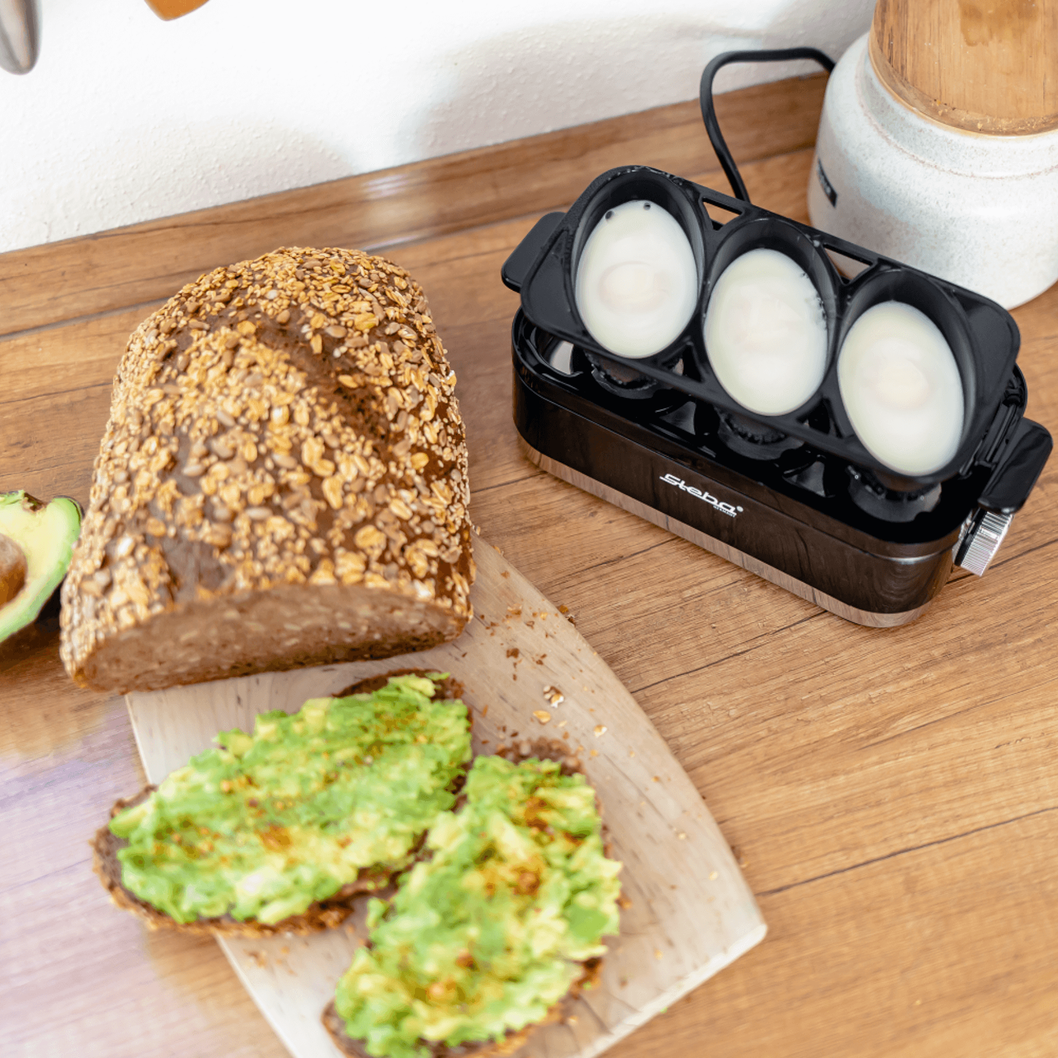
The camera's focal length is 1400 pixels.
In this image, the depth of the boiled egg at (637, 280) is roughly 49.0 centimetres.
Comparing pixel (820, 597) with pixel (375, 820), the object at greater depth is pixel (820, 597).
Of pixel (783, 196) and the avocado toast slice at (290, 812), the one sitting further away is pixel (783, 196).
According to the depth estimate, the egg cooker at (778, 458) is 48.1 centimetres from the camera.
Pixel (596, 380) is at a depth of 50.0 centimetres.
